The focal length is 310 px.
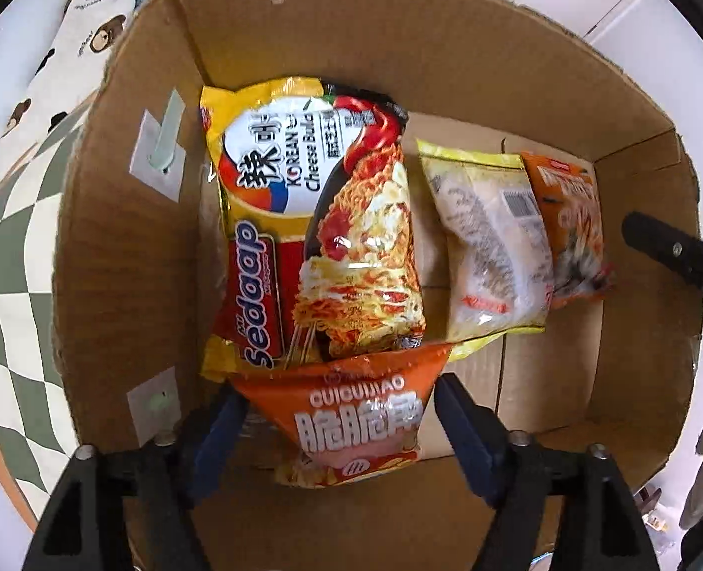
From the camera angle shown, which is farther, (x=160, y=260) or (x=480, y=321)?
(x=480, y=321)

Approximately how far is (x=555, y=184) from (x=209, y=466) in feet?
0.765

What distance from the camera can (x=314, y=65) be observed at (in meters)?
0.129

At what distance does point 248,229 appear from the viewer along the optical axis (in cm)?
12.8

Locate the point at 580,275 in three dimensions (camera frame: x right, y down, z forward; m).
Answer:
(0.151, -0.007, 0.161)

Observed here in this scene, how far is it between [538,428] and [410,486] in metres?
0.120

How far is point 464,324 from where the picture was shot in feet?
0.484

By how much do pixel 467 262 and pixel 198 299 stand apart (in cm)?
14.9

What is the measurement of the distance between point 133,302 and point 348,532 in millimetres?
146

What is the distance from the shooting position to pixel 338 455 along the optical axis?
0.105 m

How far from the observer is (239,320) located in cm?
13.4

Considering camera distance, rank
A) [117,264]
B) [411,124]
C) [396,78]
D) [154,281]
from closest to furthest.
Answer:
1. [117,264]
2. [154,281]
3. [396,78]
4. [411,124]

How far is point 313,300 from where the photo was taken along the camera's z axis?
134mm

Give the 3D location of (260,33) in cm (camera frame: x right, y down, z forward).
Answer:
(-4.0, -11.7, 10.1)

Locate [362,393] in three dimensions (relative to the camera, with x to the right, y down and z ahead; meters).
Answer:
(0.004, 0.037, 0.100)

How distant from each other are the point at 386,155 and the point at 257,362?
0.383 ft

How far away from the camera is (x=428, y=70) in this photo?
132 mm

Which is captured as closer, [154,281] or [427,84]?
[154,281]

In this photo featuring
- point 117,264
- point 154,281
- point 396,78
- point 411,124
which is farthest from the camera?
point 411,124

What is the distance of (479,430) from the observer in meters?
0.079

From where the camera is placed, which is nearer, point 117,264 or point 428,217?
point 117,264

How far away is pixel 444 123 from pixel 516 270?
10.7cm

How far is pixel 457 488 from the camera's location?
14.7 cm
